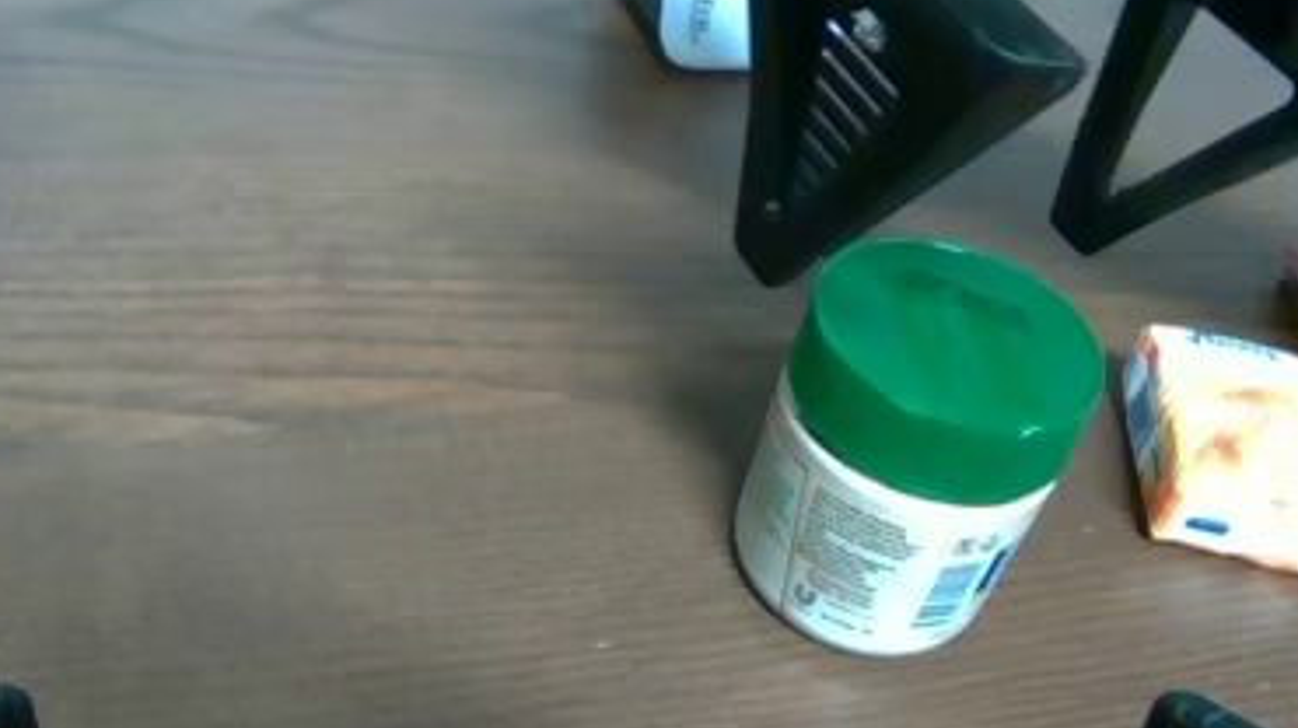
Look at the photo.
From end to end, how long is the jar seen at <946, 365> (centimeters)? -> ~10cm
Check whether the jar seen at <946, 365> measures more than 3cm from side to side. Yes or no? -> yes
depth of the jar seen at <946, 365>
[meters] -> ~0.24m
